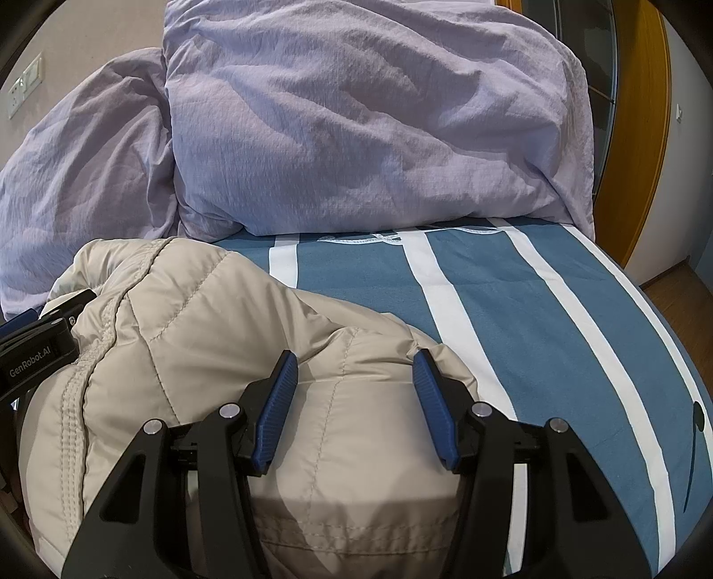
Q1. In this picture, how far from the camera is point (162, 291)? Round it. Answer in a sentence.
A1. The z-distance from the camera to point (162, 291) is 10 centimeters.

Q2. How far does the camera sit from point (437, 285)? Round it. Answer in a sentence.
A2. The depth of point (437, 285) is 23 centimeters.

Q3. Depth reading at point (485, 417)? Round it. Answer in a sentence.
A3. From the lens, point (485, 417) is about 7 centimeters away.

Q4. does the camera sit more than 4 centimeters from point (275, 410)
(Y/N)
A4. Y

Q5. Give me the depth of point (294, 132). Round it. Answer in a sentence.
A5. Looking through the camera, point (294, 132) is about 21 centimeters away.

